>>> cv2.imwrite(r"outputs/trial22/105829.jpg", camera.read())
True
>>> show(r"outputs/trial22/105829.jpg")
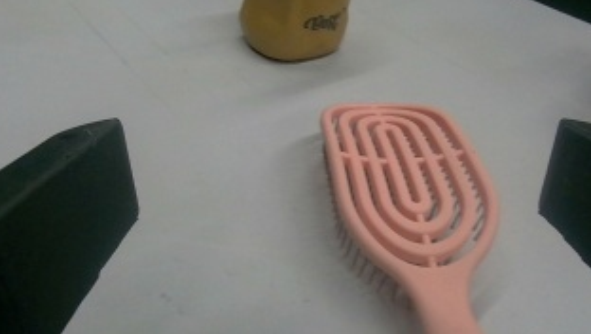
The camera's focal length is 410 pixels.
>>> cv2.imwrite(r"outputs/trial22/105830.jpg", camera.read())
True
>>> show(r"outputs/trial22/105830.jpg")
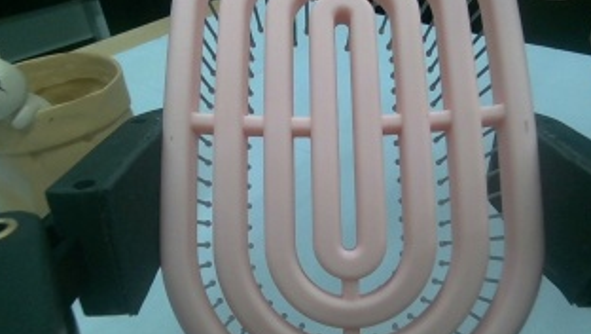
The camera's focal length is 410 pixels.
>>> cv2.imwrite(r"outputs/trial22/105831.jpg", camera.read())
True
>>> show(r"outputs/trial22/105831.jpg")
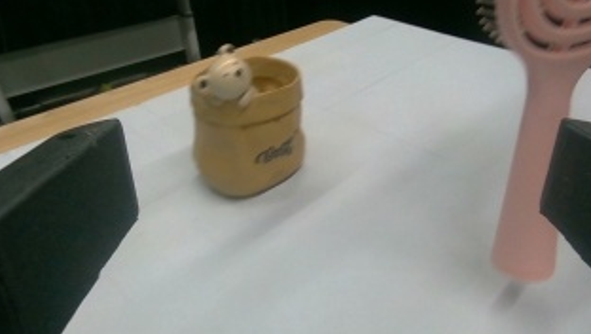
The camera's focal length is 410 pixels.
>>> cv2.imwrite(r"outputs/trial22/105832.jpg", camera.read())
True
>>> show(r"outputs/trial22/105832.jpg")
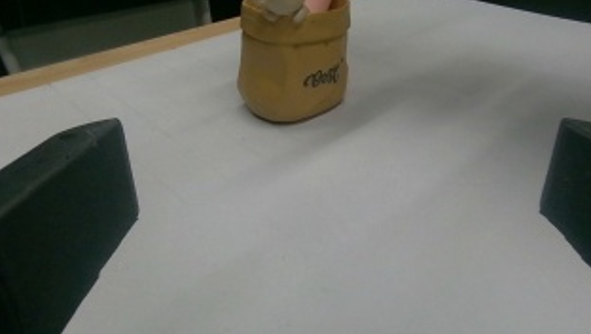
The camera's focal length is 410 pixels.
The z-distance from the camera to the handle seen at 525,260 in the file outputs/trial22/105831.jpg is 19.0 cm.
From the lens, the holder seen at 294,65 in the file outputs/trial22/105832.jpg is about 27.5 cm away.
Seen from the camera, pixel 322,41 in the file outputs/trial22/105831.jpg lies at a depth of 57.0 cm.
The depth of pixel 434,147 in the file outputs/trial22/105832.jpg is 27.5 cm.
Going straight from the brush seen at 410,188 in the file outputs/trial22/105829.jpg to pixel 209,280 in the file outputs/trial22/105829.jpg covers 9.7 cm.
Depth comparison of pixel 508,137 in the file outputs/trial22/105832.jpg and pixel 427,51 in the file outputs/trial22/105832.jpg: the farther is pixel 427,51 in the file outputs/trial22/105832.jpg.
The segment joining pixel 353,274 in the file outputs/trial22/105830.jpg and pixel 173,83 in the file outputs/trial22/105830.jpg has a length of 4.8 cm.
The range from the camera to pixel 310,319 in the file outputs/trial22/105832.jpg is 17.3 cm.
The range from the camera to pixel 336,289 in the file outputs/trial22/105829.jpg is 17.7 cm.
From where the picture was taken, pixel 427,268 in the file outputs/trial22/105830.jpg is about 7.3 cm away.
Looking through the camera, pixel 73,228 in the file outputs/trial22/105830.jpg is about 6.4 cm away.
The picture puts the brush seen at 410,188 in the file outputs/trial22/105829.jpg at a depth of 18.7 cm.
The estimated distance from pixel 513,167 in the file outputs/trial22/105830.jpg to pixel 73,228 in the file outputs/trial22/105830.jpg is 7.5 cm.
